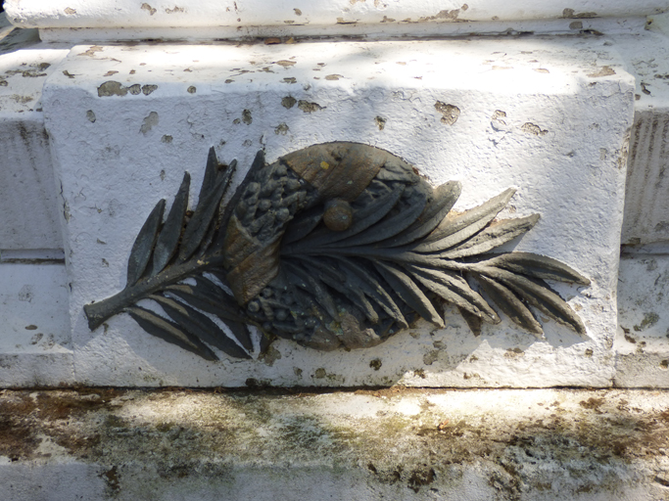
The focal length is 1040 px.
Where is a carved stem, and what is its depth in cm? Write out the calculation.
Location: (146, 289)
Edge pixels: (86, 317), (219, 255)
Size in pixels = √((219 - 86)² + (317 - 255)²) = 147 px
True size ≈ 17.6 cm
Depth = focal length × true size / size in pixels = 1040 × 17.6 / 147 = 124.5 cm
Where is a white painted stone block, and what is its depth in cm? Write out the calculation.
Location: (358, 102)
Edge pixels: (59, 170), (622, 190)
Size in pixels = √((622 - 59)² + (190 - 170)²) = 563 px
True size ≈ 65.5 cm
Depth = focal length × true size / size in pixels = 1040 × 65.5 / 563 = 121.0 cm
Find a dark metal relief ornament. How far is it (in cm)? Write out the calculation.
Location: (327, 256)
Edge pixels: (84, 307), (582, 276)
Size in pixels = √((582 - 84)² + (307 - 276)²) = 499 px
True size ≈ 58.1 cm
Depth = focal length × true size / size in pixels = 1040 × 58.1 / 499 = 121.1 cm
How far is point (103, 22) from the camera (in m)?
1.30
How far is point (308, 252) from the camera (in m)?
1.21
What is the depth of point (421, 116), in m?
1.18
